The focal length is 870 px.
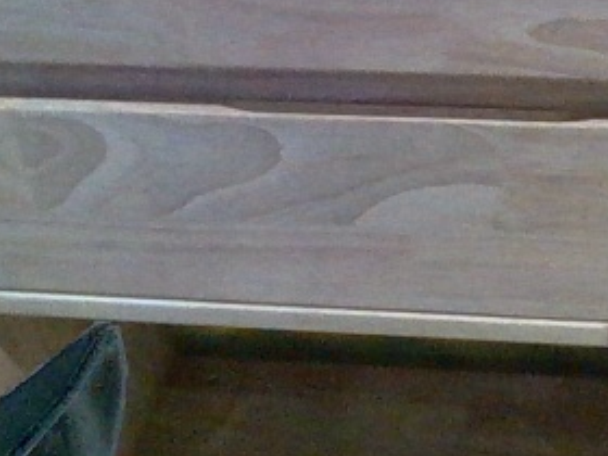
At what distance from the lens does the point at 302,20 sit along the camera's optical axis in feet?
1.346

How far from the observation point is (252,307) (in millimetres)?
535

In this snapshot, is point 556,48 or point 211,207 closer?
point 556,48

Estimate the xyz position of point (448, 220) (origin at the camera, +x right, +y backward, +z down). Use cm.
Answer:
(7.9, -46.8, -0.4)

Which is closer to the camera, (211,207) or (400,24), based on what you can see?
(400,24)

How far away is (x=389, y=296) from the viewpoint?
20.04 inches

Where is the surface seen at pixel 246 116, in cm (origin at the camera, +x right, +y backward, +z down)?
(-2.9, -45.3, -5.8)

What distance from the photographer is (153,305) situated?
55.0 cm

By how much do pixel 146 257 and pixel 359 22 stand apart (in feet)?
0.675

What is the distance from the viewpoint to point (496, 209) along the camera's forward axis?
458 millimetres

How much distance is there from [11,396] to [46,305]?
19.61 inches

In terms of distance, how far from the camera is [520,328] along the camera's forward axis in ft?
1.641

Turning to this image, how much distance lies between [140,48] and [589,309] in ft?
0.936

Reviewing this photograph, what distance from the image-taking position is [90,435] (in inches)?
3.79

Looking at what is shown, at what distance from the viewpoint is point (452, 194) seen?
0.458 meters

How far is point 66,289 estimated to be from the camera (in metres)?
0.559

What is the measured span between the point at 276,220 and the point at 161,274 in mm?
88

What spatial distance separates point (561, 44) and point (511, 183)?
8.4 cm

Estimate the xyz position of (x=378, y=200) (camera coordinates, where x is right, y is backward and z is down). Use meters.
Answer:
(0.041, -0.469, -0.015)

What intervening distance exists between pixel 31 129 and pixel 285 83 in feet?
0.479
